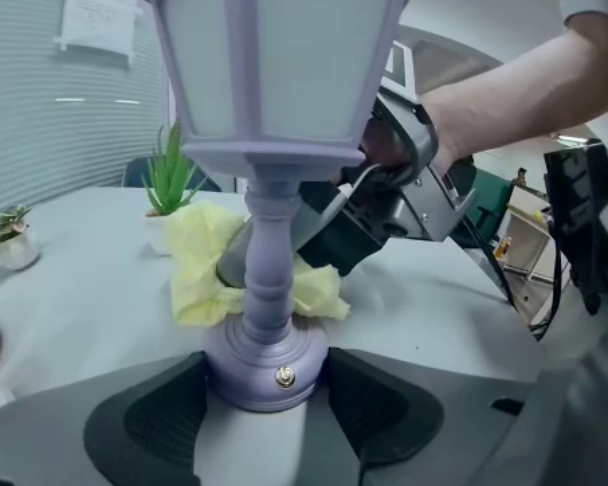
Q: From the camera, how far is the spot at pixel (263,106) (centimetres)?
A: 3.8cm
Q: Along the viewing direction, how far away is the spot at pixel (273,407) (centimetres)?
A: 8.1cm
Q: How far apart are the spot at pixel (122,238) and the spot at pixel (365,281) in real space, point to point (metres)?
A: 0.298m
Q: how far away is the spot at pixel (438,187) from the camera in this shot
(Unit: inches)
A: 4.7in
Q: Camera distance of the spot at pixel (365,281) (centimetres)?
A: 19.5cm
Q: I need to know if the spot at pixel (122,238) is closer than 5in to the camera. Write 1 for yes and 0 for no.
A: 0
